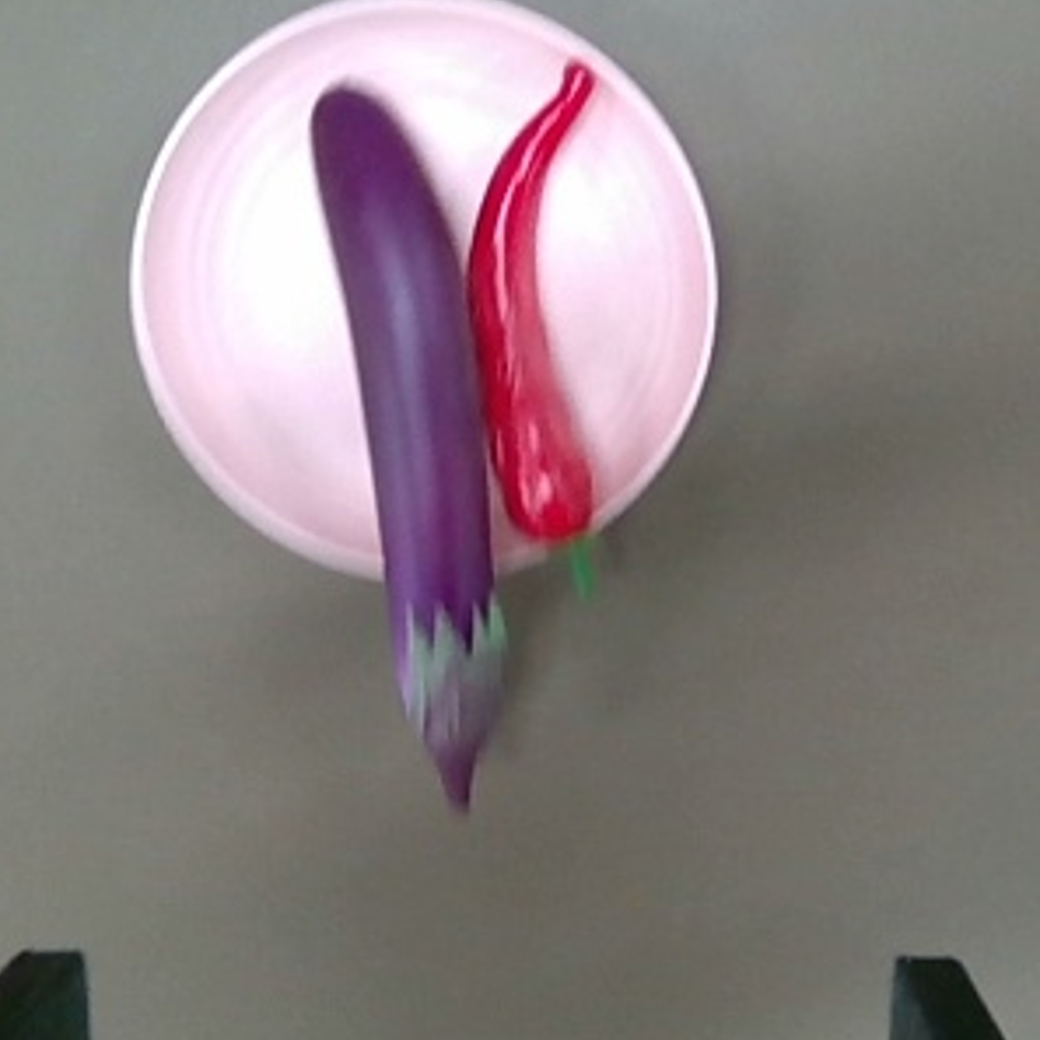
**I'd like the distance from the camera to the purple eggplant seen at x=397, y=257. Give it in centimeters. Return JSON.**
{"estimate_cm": 43.5}

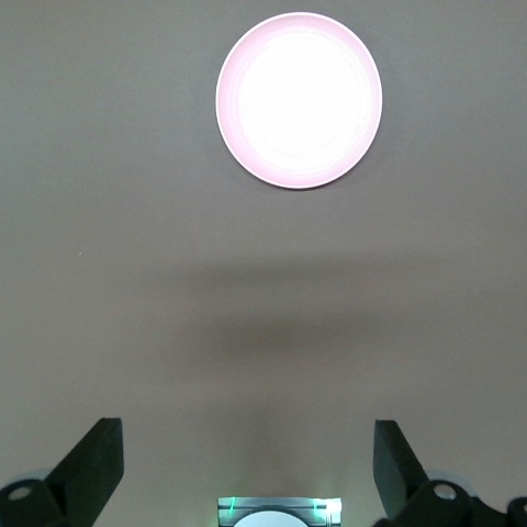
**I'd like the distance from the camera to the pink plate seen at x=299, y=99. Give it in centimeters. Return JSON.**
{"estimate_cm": 51.7}

